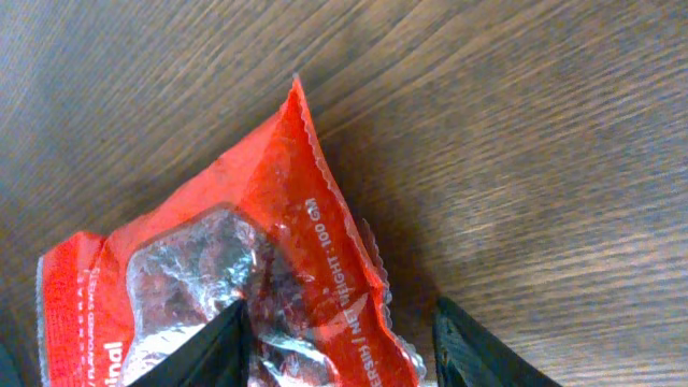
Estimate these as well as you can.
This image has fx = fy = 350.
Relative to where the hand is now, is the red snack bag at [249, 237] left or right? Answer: left
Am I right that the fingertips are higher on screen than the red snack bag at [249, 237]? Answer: no
